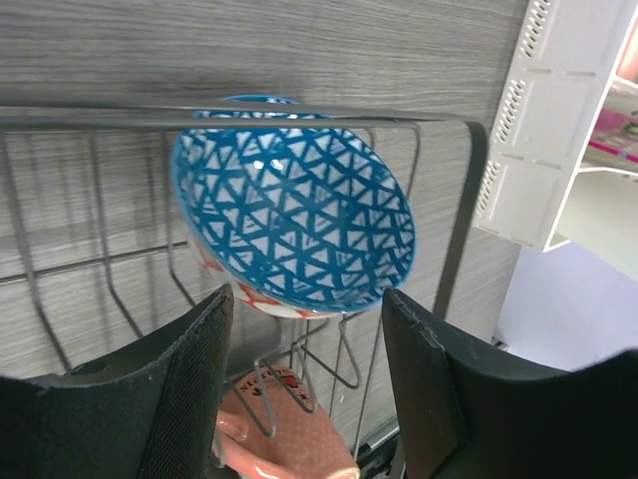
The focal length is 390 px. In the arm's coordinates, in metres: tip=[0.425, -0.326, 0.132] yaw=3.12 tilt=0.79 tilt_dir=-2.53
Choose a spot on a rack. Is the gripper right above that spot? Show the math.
Rack: at (63, 120)
Where the gripper would land: (229, 234)
Offset right in the picture ≈ -0.053 m
Offset up in the picture ≈ 0.055 m
Picture right, in the arm's axes = (cos(yaw), sin(yaw)) = (cos(3.12), sin(3.12)) = (-1.000, 0.022)
Picture up, in the arm's axes = (-sin(yaw), cos(yaw)) = (-0.022, -1.000)
Move = offset right * picture right + offset up * picture up = -0.053 * (-1.000, 0.022) + 0.055 * (-0.022, -1.000) = (0.052, -0.056) m
Target = tip + move = (0.425, -0.326) + (0.052, -0.056) = (0.477, -0.382) m
Distance to move = sqrt(0.052^2 + (-0.056)^2) = 0.076 m
Lined up (within 0.02 m)? 0.076 >= 0.02, so no
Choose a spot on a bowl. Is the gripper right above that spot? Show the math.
Bowl: at (302, 215)
Where the gripper would land: (229, 234)
Offset right in the picture ≈ 0.046 m
Offset up in the picture ≈ -0.001 m
Picture right, in the arm's axes = (cos(yaw), sin(yaw)) = (cos(3.12), sin(3.12)) = (-1.000, 0.022)
Picture up, in the arm's axes = (-sin(yaw), cos(yaw)) = (-0.022, -1.000)
Move = offset right * picture right + offset up * picture up = 0.046 * (-1.000, 0.022) + (-0.001) * (-0.022, -1.000) = (-0.046, 0.002) m
Target = tip + move = (0.425, -0.326) + (-0.046, 0.002) = (0.379, -0.324) m
Distance to move = sqrt((-0.046)^2 + 0.002^2) = 0.046 m
Lined up (within 0.02 m)? 0.046 >= 0.02, so no
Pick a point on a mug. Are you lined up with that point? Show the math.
Mug: at (306, 449)
Where the gripper would land: (229, 234)
Offset right in the picture ≈ 0.016 m
Offset up in the picture ≈ -0.132 m
Picture right, in the arm's axes = (cos(yaw), sin(yaw)) = (cos(3.12), sin(3.12)) = (-1.000, 0.022)
Picture up, in the arm's axes = (-sin(yaw), cos(yaw)) = (-0.022, -1.000)
Move = offset right * picture right + offset up * picture up = 0.016 * (-1.000, 0.022) + (-0.132) * (-0.022, -1.000) = (-0.013, 0.132) m
Target = tip + move = (0.425, -0.326) + (-0.013, 0.132) = (0.412, -0.194) m
Distance to move = sqrt((-0.013)^2 + 0.132^2) = 0.133 m
Lined up (within 0.02 m)? 0.133 >= 0.02, so no
